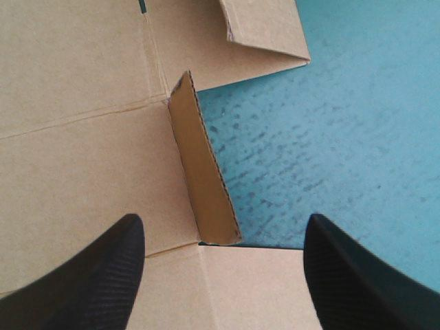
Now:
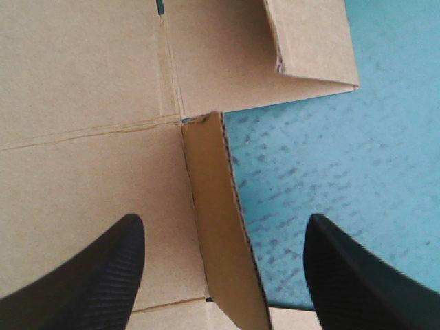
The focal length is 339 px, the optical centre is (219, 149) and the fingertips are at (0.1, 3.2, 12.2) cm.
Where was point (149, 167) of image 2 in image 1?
[144, 139]
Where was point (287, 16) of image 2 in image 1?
[235, 0]
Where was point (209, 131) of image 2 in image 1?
[184, 93]
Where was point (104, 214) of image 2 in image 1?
[110, 180]
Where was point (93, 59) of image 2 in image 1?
[91, 53]
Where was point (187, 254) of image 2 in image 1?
[180, 208]
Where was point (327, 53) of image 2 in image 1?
[274, 30]
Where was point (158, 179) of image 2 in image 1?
[152, 149]
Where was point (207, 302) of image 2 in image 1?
[200, 246]
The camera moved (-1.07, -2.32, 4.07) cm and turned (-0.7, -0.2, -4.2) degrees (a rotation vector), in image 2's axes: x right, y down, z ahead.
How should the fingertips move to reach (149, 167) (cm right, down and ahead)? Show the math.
In image 1: (144, 139)
Lens distortion: small
Corrected for the turn = (144, 139) rotated by (0.7, 0.2, 4.2) degrees = (146, 129)
Shift in y = 129 − 167 = -38 px
Pixels from centre = 129 − 149 = -20 px
Depth = (focal length × move down − pixels from centre × move ahead) / shift = (339 × (-2.32) − (-20) × 4.07) / (-38) = (-786.48 − (-81.4)) / (-38) = -705.08 / (-38) = 18.6 cm
Right of the camera = (x − centre x) × depth / focal length = (149 − 219) × 18.6 / 339 = -3.8 cm
Down from the camera = (y − centre y) × depth / focal length = (167 − 149) × 18.6 / 339 = 1.0 cm
From the fingertips = (right, down, depth) − fingertips = (-3.8, 1.0, 18.6) − (0.1, 3.2, 12.2) = (-3.9, -2.2, 6.4) cm
Between the fingers? no
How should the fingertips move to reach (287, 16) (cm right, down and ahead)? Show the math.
In image 1: (235, 0)
Lens distortion: small
Corrected for the turn = (235, 0) rotated by (0.7, 0.2, 4.2) degrees = (247, -3)
Shift in x = 247 − 287 = -40 px
Pixels from centre = 247 − 219 = 28 px
Depth = (focal length × move right − pixels from centre × move ahead) / shift = (339 × (-1.07) − 28 × 4.07) / (-40) = (-362.73 − 113.96) / (-40) = -476.69 / (-40) = 11.9 cm
Right of the camera = (x − centre x) × depth / focal length = (287 − 219) × 11.9 / 339 = 2.4 cm
Down from the camera = (y − centre y) × depth / focal length = (16 − 149) × 11.9 / 339 = -4.7 cm
From the fingertips = (right, down, depth) − fingertips = (2.4, -4.7, 11.9) − (0.1, 3.2, 12.2) = (2.3, -7.9, -0.3) cm
Between the fingers? no
